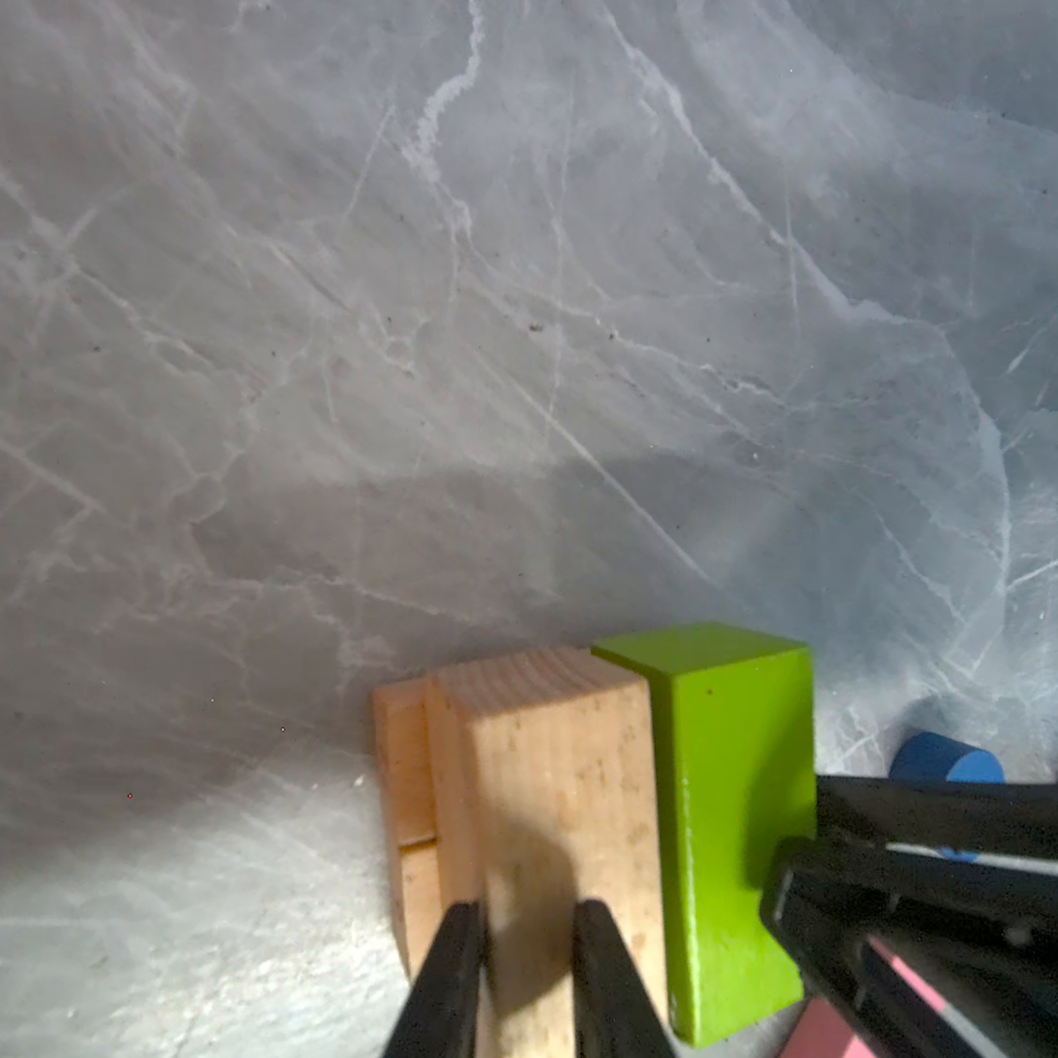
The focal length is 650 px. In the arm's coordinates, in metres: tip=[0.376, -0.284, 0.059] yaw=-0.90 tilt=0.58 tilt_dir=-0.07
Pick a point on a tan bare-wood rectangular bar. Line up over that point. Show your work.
Tan bare-wood rectangular bar: pixel (558, 765)
Spot straight below the gripper: (522, 944)
Offset right in the image: about 0.005 m
Offset up in the image: about 0.024 m
Image right, in the arm's axes = (cos(yaw), sin(yaw)) = (cos(-0.90), sin(-0.90)) = (0.622, -0.783)
Image up, in the arm's axes = (-sin(yaw), cos(yaw)) = (0.783, 0.622)
Move = offset right * image right + offset up * image up = 0.005 * (0.622, -0.783) + 0.024 * (0.783, 0.622) = (0.022, 0.011) m
New position = tip + move = (0.376, -0.284) + (0.022, 0.011) = (0.398, -0.273) m
Distance to move = sqrt(0.022^2 + 0.011^2) = 0.025 m
Lined up to begin with (within 0.02 m)? 0.025 >= 0.02, so no
